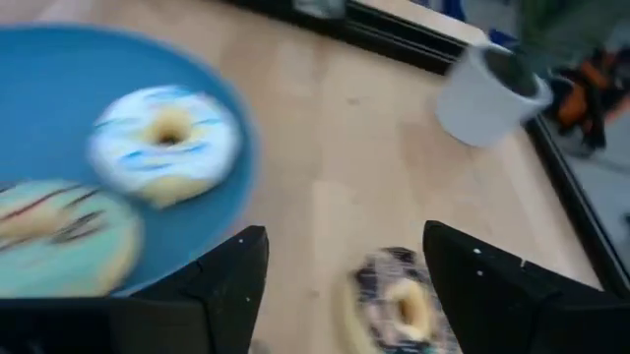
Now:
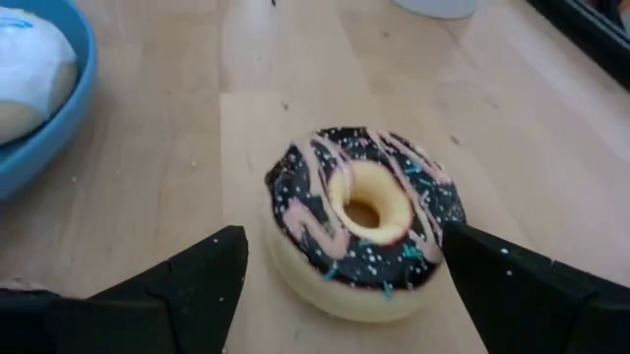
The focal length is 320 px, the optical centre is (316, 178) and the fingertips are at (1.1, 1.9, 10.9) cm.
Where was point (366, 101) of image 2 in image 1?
[407, 212]
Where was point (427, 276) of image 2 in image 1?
out of view
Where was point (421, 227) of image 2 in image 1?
[437, 336]
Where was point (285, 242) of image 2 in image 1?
[360, 327]
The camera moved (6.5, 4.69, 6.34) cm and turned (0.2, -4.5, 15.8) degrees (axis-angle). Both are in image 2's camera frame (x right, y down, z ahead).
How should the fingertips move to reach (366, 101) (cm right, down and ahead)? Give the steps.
Same point in image 1: (407, 212)
Lens distortion: small
With the camera's turn undone = (407, 212) rotated by (-0.2, 4.5, -15.8) degrees = (441, 184)
Shift in y = 184 - 101 = 83 px
Pixels from centre = 184 - 178 = 6 px
Depth = (focal length × move down - pixels from centre × move ahead) / shift = (320 × 4.69 - 6 × 6.34) / 83 = (1500.8 - 38.04) / 83 = 1462.76 / 83 = 17.6 cm
Right of the camera = (x - centre x) × depth / focal length = (366 - 316) × 17.6 / 320 = 2.8 cm
Down from the camera = (y - centre y) × depth / focal length = (101 - 178) × 17.6 / 320 = -4.2 cm
Offset = (right, down, depth) - fingertips = (2.8, -4.2, 17.6) - (1.1, 1.9, 10.9) = (1.7, -6.1, 6.7) cm
Between the fingers? no
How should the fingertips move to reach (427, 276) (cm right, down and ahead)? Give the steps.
Same point in image 1: out of view, so can't triangulate
Estimated depth ≈ 9.4 cm
Right of the camera = (x - centre x) × depth / focal length = (427 - 316) × 9.4 / 320 = 3.3 cm
Down from the camera = (y - centre y) × depth / focal length = (276 - 178) × 9.4 / 320 = 2.9 cm
Offset = (right, down, depth) - fingertips = (3.3, 2.9, 9.4) - (1.1, 1.9, 10.9) = (2.2, 1.0, -1.5) cm
Between the fingers? maybe
